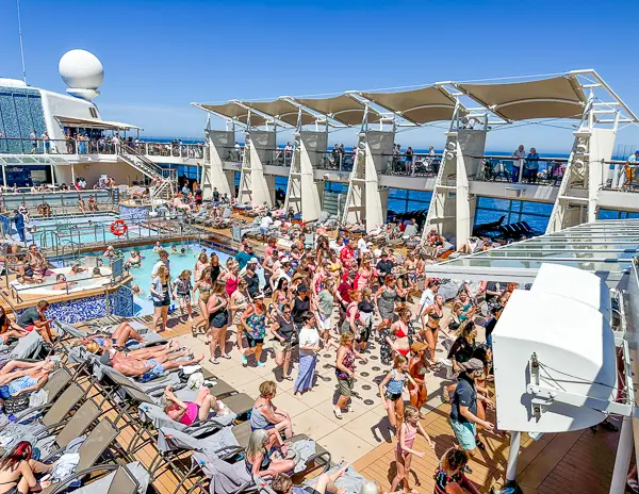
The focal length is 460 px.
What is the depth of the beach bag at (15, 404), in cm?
592.0
